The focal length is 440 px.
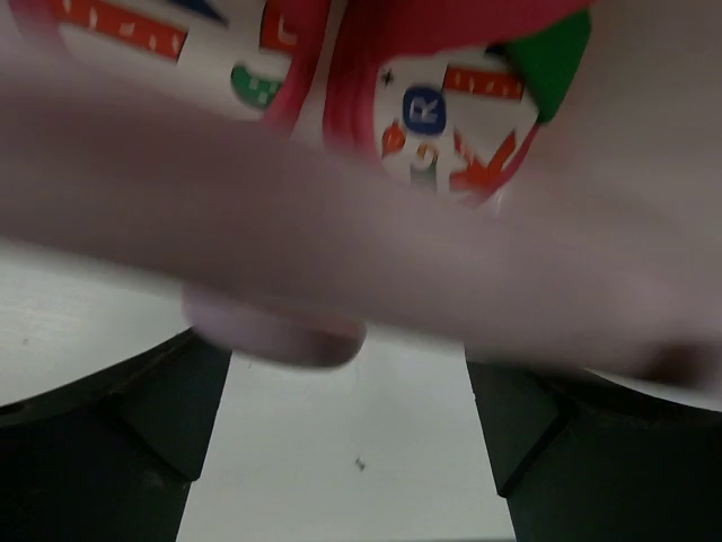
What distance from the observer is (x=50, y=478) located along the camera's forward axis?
66mm

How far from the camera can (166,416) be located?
0.337ft

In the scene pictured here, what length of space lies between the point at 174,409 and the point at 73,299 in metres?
0.201

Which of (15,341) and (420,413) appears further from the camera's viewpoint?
(420,413)

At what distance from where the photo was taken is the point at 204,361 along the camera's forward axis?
128mm

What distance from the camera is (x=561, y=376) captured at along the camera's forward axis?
0.093 m

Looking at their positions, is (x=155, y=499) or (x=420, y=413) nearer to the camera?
(x=155, y=499)

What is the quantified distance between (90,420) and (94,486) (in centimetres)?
1.2

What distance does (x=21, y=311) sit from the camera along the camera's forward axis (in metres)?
0.253

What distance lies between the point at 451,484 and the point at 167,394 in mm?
349

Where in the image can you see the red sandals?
(451, 124)

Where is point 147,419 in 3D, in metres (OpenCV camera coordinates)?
(-0.047, 0.030, 0.094)

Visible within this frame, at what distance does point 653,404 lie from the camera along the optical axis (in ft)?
0.242

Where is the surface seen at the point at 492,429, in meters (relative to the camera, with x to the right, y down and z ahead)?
(0.035, 0.042, 0.121)

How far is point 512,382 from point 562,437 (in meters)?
0.026

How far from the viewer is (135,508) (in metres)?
0.089

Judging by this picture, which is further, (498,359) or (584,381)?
(498,359)

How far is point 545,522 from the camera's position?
0.086 metres
